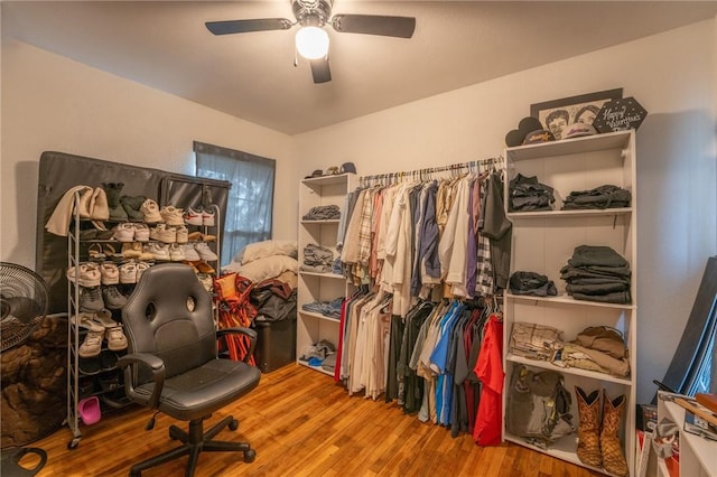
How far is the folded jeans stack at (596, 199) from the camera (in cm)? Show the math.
Opposite edges: (563, 200), (631, 196)
True span across the line of sight ≈ 39.0 cm
Span in pixels = √((631 - 563)² + (200 - 196)²) = 68 px
Focal length ≈ 300 px
Depth = focal length · true span / span in pixels = 300 · 39.0 / 68 = 172.1 cm
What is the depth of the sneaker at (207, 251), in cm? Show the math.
Opposite edges: (196, 242), (212, 261)
True span across the line of sight ≈ 20.3 cm
Span in pixels = √((212 - 196)² + (261 - 242)²) = 25 px
Depth = focal length · true span / span in pixels = 300 · 20.3 / 25 = 243.6 cm
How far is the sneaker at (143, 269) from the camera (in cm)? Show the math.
Opposite edges: (153, 263), (137, 282)
True span across the line of sight ≈ 17.6 cm
Span in pixels = √((153 - 137)² + (282 - 263)²) = 25 px
Depth = focal length · true span / span in pixels = 300 · 17.6 / 25 = 211.2 cm
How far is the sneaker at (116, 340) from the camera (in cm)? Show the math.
Opposite edges: (116, 325), (116, 351)
True span across the line of sight ≈ 16.7 cm
Span in pixels = 351 - 325 = 26 px
Depth = focal length · true span / span in pixels = 300 · 16.7 / 26 = 192.7 cm
